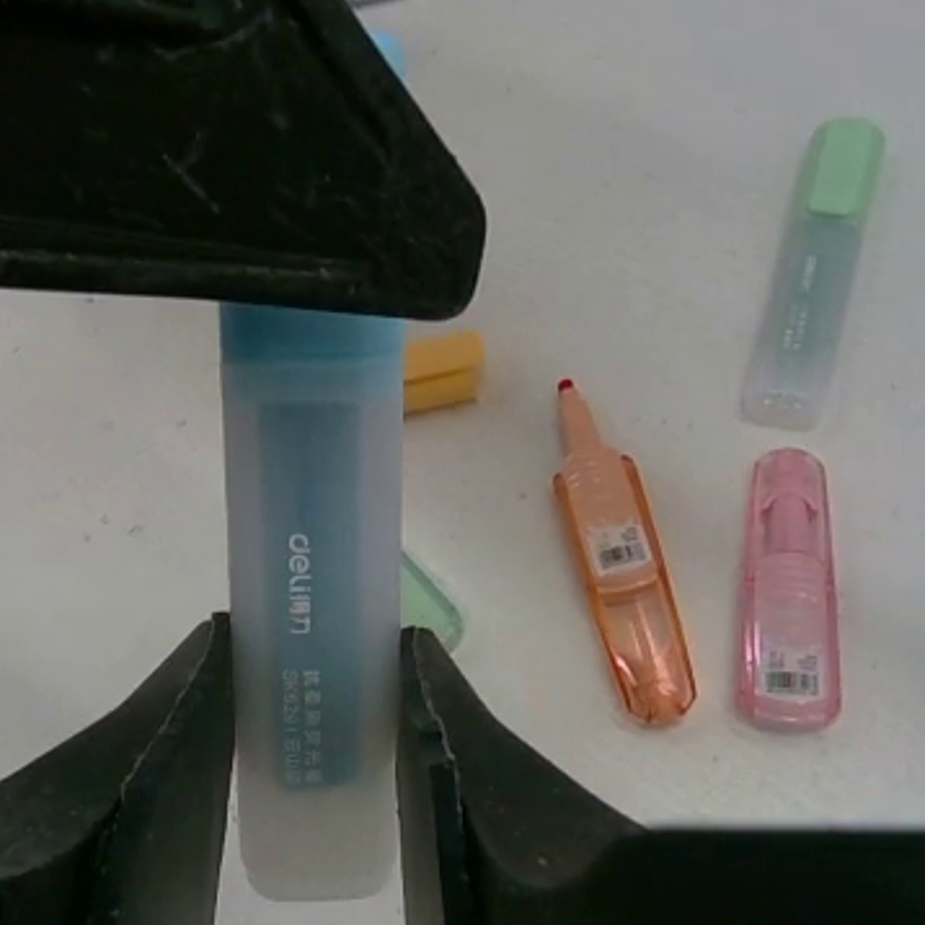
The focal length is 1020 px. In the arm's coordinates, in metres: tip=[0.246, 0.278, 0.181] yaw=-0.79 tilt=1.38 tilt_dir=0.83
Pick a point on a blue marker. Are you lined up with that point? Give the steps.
Blue marker: at (306, 577)
Going straight down, the gripper lands at: (319, 652)
Error right in the picture ≈ 0.005 m
Error up in the picture ≈ 0.001 m
Picture right, in the arm's axes = (cos(yaw), sin(yaw)) = (cos(-0.79), sin(-0.79)) = (0.704, -0.710)
Picture up, in the arm's axes = (-sin(yaw), cos(yaw)) = (0.710, 0.704)
Move = error right × picture right + error up × picture up = 0.005 × (0.704, -0.710) + 0.001 × (0.710, 0.704) = (0.004, -0.003) m
Target = tip + move = (0.246, 0.278) + (0.004, -0.003) = (0.250, 0.275) m
Length of the move = √(0.004² + (-0.003)²) = 0.005 m
Lined up (within 0.02 m)? 0.005 < 0.02, so yes
